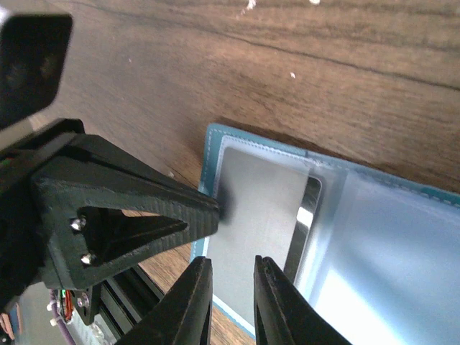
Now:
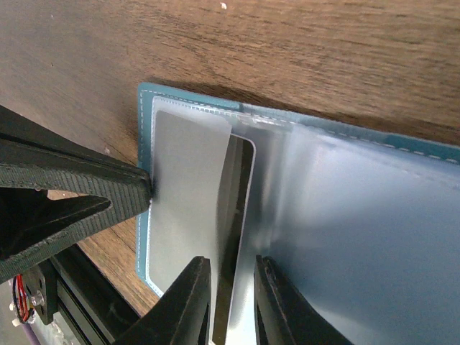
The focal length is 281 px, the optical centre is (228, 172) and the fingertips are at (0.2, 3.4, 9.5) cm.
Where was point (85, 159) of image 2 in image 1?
[171, 187]
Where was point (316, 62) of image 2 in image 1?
[368, 126]
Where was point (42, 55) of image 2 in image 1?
[114, 89]
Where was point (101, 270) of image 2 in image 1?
[151, 277]
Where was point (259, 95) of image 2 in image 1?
[318, 145]
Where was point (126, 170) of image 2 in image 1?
[202, 199]
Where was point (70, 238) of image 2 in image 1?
[151, 252]
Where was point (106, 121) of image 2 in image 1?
[173, 150]
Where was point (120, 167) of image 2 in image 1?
[197, 196]
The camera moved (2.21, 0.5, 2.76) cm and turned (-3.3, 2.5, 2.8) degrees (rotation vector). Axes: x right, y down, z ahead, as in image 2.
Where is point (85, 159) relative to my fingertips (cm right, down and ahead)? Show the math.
In image 1: (171, 187)
Lens distortion: small
With the camera's turn undone = (171, 187) rotated by (3.3, -2.5, -2.8) degrees = (159, 174)
Shift in x = 159 - 85 = 74 px
Pixels from centre = 159 - 228 = -69 px
Depth = (focal length * move right - pixels from centre * move ahead) / shift = (281 * 2.21 - (-69) * 2.76) / 74 = (621.01 - (-190.44)) / 74 = 811.45 / 74 = 11.0 cm
Right of the camera = (x - centre x) * depth / focal length = (85 - 228) * 11.0 / 281 = -5.6 cm
Down from the camera = (y - centre y) * depth / focal length = (159 - 172) * 11.0 / 281 = -0.5 cm
Offset = (right, down, depth) - fingertips = (-5.6, -0.5, 11.0) - (0.2, 3.4, 9.5) = (-5.8, -3.9, 1.5) cm
Between the fingers? no
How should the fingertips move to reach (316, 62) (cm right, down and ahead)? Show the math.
In image 1: (368, 126)
Lens distortion: small
With the camera's turn undone = (368, 126) rotated by (3.3, -2.5, -2.8) degrees = (352, 104)
Shift in y = 104 - 62 = 42 px
Pixels from centre = 104 - 172 = -68 px
Depth = (focal length * move down - pixels from centre * move ahead) / shift = (281 * 0.5 - (-68) * 2.76) / 42 = (140.5 - (-187.68)) / 42 = 328.18 / 42 = 7.8 cm
Right of the camera = (x - centre x) * depth / focal length = (316 - 228) * 7.8 / 281 = 2.4 cm
Down from the camera = (y - centre y) * depth / focal length = (62 - 172) * 7.8 / 281 = -3.1 cm
Offset = (right, down, depth) - fingertips = (2.4, -3.1, 7.8) - (0.2, 3.4, 9.5) = (2.2, -6.5, -1.7) cm
Between the fingers? no
